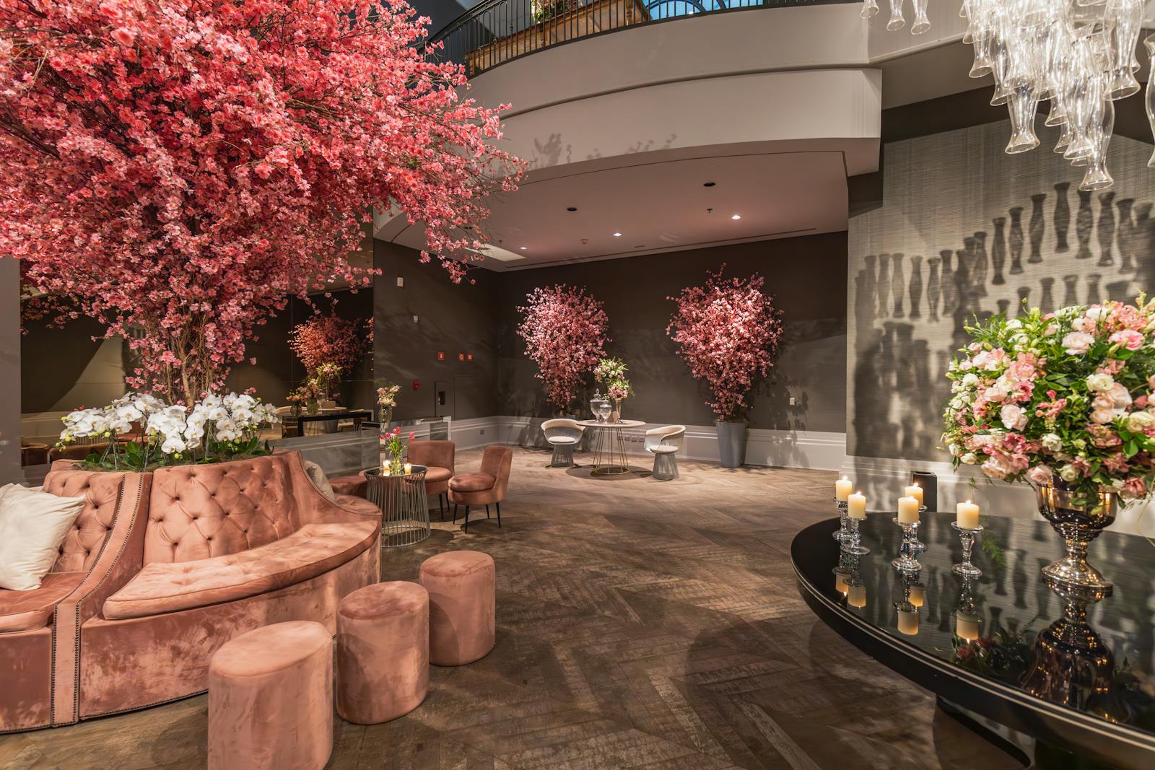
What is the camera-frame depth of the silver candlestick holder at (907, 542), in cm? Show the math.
Edges: (909, 522), (907, 573)
Physical size parallel to the image plane ≈ 20.2 cm
Size in the image = √((909 - 907)² + (573 - 522)²) = 51 px
Focal length ≈ 520 px
Distance = focal length × physical size / size in the image = 520 × 20.2 / 51 = 206.0 cm
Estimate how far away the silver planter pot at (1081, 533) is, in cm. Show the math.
Edges: (1068, 488), (1068, 591)
Physical size parallel to the image plane ≈ 34.7 cm
Size in the image = 591 - 488 = 103 px
Distance = focal length × physical size / size in the image = 520 × 34.7 / 103 = 175.2 cm
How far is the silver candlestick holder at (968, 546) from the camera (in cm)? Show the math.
Edges: (967, 528), (967, 576)
Physical size parallel to the image plane ≈ 18.3 cm
Size in the image = 576 - 528 = 48 px
Distance = focal length × physical size / size in the image = 520 × 18.3 / 48 = 198.2 cm
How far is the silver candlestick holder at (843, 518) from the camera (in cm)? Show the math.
Edges: (845, 500), (841, 544)
Physical size parallel to the image plane ≈ 20.0 cm
Size in the image = √((845 - 841)² + (544 - 500)²) = 44 px
Distance = focal length × physical size / size in the image = 520 × 20.0 / 44 = 236.4 cm
